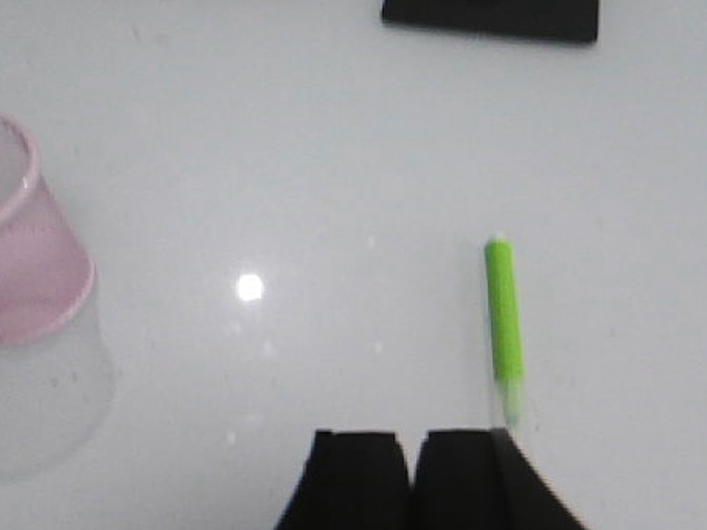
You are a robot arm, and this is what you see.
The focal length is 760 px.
distance from camera to the point at (44, 411)?
Answer: about 40.8 centimeters
Give the depth of the point at (625, 215) relative to the camera.
Answer: about 46.6 centimeters
Between the point at (98, 129) and the point at (44, 411), what's the distance?
Answer: about 19.8 centimeters
Need depth of the point at (98, 129) from the camera.
Answer: about 51.8 centimeters
Can you estimate how far the point at (625, 215) is from the point at (372, 219)?
Answer: about 15.7 centimeters
